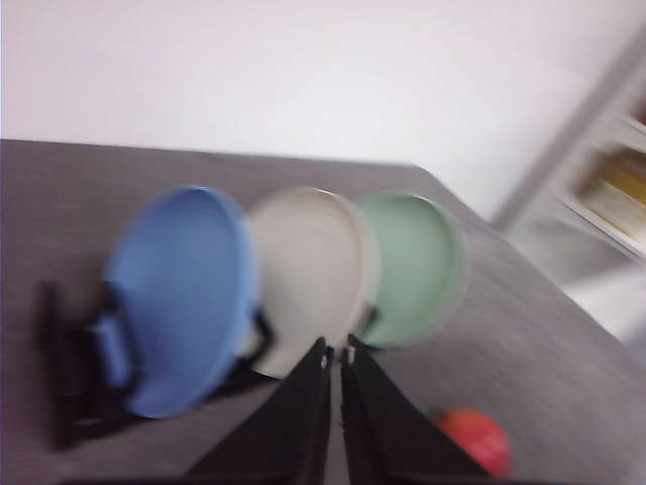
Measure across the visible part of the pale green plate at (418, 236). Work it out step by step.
Actual size ≈ 18.3 cm
Edge pixels: (411, 194), (414, 339)
Apparent size = √((414 − 411)² + (339 − 194)²) = 145 px
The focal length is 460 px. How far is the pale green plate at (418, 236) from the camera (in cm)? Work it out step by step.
Distance from the camera = focal length × actual size / apparent size = 460 × 18.3 / 145 = 58.1 cm
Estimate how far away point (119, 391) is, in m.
0.395
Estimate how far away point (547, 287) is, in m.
0.957
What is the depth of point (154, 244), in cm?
46.1
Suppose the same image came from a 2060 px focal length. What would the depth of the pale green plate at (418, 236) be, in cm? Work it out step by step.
Distance from the camera = focal length × actual size / apparent size = 2060 × 18.3 / 145 = 260.0 cm
